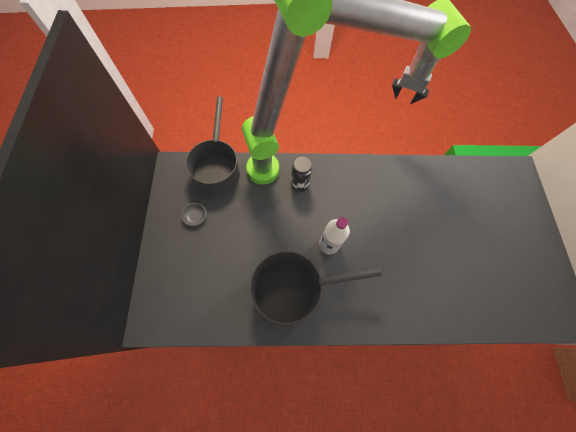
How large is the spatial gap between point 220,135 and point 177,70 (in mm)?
766

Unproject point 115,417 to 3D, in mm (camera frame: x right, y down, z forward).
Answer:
(-914, 1067, 1539)

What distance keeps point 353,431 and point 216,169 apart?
5.047 ft

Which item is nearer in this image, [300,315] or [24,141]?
[24,141]

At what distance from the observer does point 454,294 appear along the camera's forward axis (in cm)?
93.0

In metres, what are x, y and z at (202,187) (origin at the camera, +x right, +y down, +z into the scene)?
(-0.289, -0.096, 0.982)

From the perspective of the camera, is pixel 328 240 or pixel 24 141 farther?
pixel 328 240

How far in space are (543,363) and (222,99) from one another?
226.4 cm

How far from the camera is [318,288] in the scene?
0.848 metres

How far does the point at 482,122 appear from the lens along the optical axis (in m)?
2.348

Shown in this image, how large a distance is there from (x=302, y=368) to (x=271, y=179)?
1.183 metres

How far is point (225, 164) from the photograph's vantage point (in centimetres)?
107.2

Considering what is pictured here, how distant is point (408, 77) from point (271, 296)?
78.4cm

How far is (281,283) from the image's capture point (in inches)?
36.26

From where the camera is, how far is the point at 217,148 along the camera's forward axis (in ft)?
3.423

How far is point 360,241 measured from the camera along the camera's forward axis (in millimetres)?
985

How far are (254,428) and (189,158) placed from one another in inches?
56.74

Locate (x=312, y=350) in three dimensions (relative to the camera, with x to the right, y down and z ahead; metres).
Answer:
(0.145, 0.782, 1.690)

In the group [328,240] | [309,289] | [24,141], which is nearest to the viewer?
[24,141]

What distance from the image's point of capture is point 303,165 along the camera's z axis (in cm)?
92.5

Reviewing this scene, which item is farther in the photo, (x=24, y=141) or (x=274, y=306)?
(x=274, y=306)

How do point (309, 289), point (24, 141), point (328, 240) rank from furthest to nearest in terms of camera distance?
1. point (309, 289)
2. point (328, 240)
3. point (24, 141)

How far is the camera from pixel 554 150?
104.2 cm
